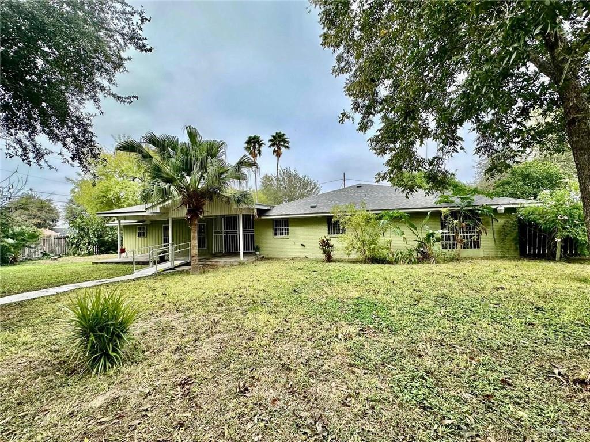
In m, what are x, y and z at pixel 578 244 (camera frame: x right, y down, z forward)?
(11.61, 0.98, 10.15)

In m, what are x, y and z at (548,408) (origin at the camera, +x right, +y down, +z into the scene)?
(2.24, 1.66, 2.19)

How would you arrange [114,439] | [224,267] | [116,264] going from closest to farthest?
[114,439]
[224,267]
[116,264]

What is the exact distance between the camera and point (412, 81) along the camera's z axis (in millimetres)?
5172

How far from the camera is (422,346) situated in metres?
3.31

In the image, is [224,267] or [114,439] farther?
[224,267]

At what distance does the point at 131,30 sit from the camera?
6.48 meters

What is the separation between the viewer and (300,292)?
624 centimetres

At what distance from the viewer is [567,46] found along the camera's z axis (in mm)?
3982

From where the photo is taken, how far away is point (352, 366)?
9.65ft

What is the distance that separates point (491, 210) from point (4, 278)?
62.8 feet

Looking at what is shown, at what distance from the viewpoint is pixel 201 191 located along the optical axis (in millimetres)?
9180

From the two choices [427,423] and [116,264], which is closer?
[427,423]

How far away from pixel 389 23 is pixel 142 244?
17.3 metres

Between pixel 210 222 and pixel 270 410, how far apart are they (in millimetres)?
14257

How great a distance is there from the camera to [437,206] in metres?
11.2

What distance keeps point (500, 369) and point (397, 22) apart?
6.14 m

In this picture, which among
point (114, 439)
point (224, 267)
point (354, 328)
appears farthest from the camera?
point (224, 267)

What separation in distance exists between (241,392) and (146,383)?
3.69 ft

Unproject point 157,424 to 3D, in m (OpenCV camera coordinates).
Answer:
(-1.21, 1.79, 2.19)

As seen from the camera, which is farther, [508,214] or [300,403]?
[508,214]

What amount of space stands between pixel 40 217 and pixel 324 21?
28850 millimetres

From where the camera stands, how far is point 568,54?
4.00m
